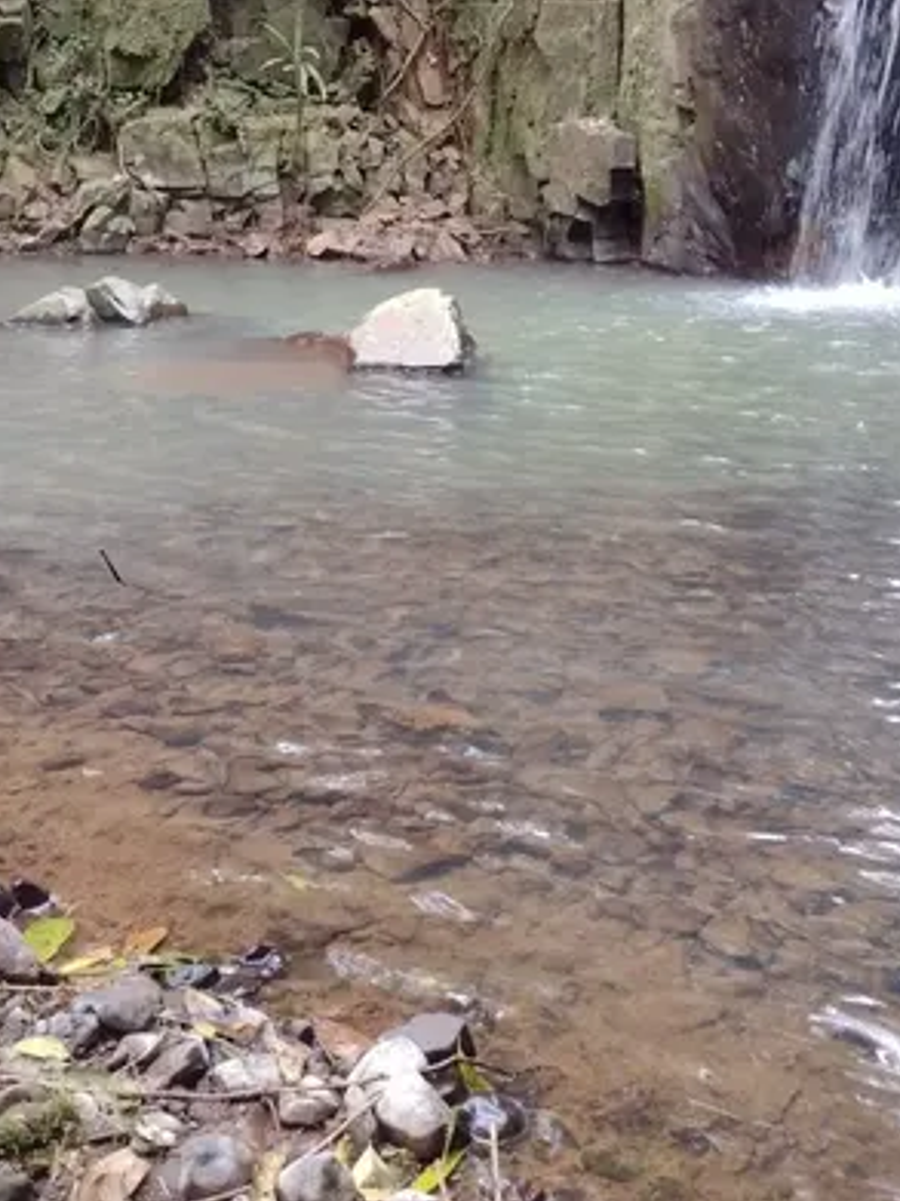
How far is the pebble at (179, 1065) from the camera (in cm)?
205.9
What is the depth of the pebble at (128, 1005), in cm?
220.5
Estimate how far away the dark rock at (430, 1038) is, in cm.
217.6
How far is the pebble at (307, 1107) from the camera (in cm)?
199.3
